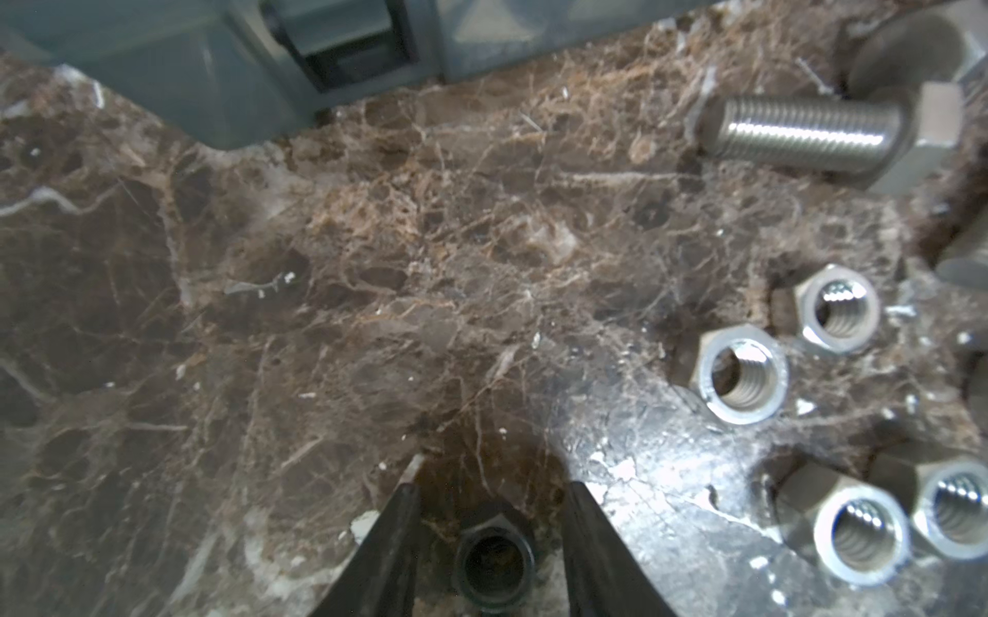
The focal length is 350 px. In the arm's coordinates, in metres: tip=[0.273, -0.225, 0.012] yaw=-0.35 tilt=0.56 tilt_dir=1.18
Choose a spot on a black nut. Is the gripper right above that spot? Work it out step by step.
Black nut: pixel (494, 556)
Spot straight below the gripper: (490, 502)
Offset right in the picture ~ 0.001 m
Offset up in the picture ~ -0.015 m
Picture right, in the arm's axes = (cos(yaw), sin(yaw)) = (cos(-0.35), sin(-0.35)) = (0.939, -0.343)
Picture up, in the arm's axes = (-sin(yaw), cos(yaw)) = (0.343, 0.939)
Move = offset right * picture right + offset up * picture up = 0.001 * (0.939, -0.343) + (-0.015) * (0.343, 0.939) = (-0.004, -0.014) m
New position = tip + move = (0.273, -0.225) + (-0.004, -0.014) = (0.269, -0.239) m
Length of the move = sqrt((-0.004)**2 + (-0.014)**2) = 0.015 m
Lined up (within 0.02 m)? 0.015 < 0.02, so yes
